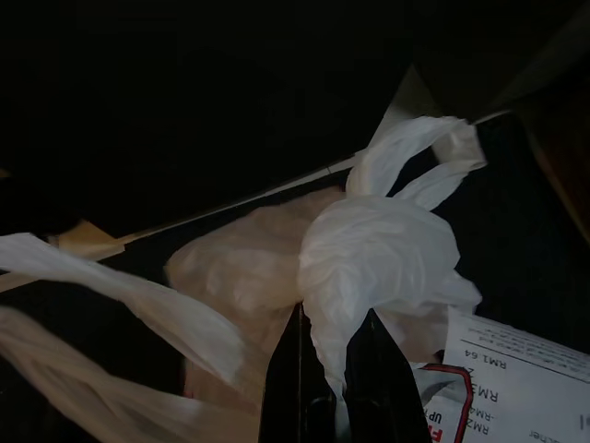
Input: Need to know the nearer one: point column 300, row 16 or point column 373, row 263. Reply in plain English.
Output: It looks like point column 373, row 263 is nearer.
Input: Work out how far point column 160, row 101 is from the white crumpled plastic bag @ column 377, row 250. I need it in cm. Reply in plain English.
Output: Approximately 36.4 centimetres.
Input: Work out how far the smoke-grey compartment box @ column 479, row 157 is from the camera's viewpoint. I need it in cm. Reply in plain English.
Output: I don't see a smoke-grey compartment box.
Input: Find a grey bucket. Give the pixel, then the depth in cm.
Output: I'd need a view that shows the grey bucket, and this one doesn't.
